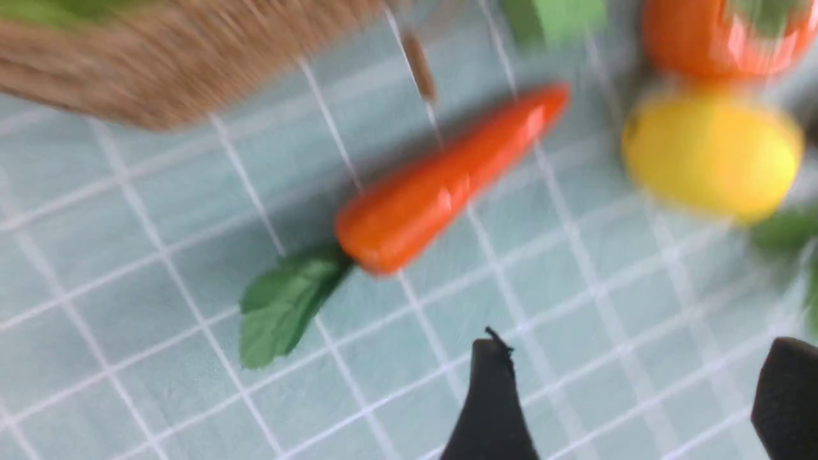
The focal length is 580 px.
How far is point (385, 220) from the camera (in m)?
0.253
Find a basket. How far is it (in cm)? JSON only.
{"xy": [146, 71], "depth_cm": 19.0}
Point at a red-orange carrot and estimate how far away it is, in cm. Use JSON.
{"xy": [393, 219], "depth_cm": 25.4}
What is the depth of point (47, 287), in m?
0.262
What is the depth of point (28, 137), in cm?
25.7
